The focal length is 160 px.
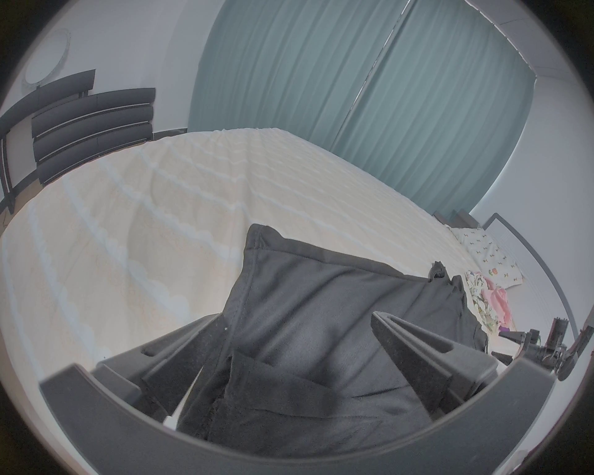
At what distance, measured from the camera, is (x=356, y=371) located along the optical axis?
118mm

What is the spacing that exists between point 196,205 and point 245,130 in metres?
0.586

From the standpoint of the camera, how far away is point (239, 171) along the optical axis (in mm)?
310

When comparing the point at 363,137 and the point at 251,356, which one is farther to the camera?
the point at 363,137

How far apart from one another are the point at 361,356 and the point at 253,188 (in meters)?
0.300

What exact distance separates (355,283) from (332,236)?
0.315 ft

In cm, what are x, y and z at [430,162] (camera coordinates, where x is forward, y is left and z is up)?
(111.9, -123.0, 68.8)

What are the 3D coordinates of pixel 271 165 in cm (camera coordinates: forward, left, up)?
(41.2, 6.7, 19.5)

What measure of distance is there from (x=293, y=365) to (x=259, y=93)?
6.037ft

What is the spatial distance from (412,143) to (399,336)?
1652mm

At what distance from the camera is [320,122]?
1.208m

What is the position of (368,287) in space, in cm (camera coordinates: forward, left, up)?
(20.2, -9.8, -6.8)

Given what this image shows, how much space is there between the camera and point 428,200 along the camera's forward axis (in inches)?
52.71

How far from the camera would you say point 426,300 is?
0.760 ft

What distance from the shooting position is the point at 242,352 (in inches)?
4.04

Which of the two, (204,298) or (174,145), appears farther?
(174,145)

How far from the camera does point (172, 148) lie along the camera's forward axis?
27.5 centimetres

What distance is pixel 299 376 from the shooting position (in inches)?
4.05

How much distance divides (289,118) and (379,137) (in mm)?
814

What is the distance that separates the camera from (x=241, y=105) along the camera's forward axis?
1278mm

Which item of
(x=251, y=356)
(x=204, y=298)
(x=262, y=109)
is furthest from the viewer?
(x=262, y=109)

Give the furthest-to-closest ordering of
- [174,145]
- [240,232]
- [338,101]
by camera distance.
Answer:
[338,101], [174,145], [240,232]

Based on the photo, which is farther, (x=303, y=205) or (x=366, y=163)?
(x=366, y=163)
